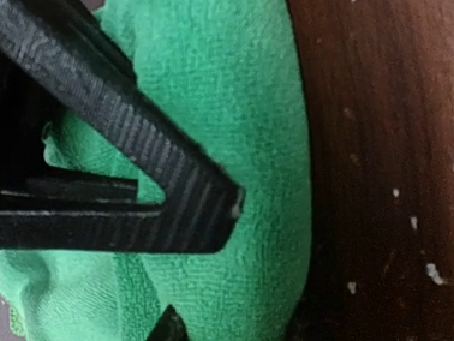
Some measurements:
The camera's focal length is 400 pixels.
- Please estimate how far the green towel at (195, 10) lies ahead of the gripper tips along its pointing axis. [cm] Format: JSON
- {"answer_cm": 1.7}
